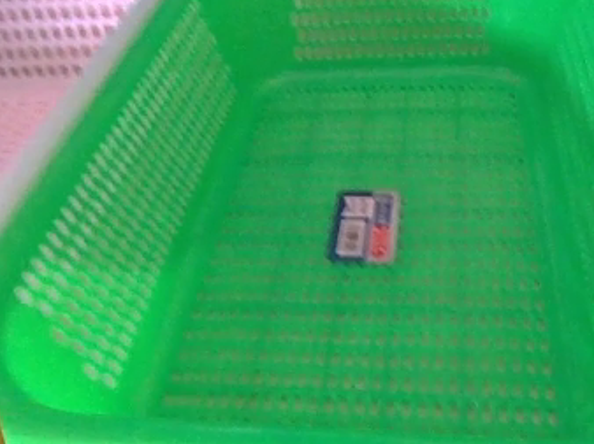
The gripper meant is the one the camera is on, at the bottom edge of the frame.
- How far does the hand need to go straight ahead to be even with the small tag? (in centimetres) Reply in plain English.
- The approach-axis offset between the TCP and the small tag is 26.3cm.
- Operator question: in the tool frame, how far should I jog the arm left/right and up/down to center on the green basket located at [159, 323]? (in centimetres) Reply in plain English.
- Aligning the claw with the green basket located at [159, 323] in the gripper's own frame takes 8.7cm left and 13.2cm down.
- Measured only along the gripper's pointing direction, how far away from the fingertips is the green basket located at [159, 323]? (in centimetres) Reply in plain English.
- The fingertips would come level with the green basket after a forward move of 19.6cm.
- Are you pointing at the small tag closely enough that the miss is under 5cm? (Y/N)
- N
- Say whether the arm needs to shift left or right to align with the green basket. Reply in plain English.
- For alignment with the green basket, the direction of travel is left.
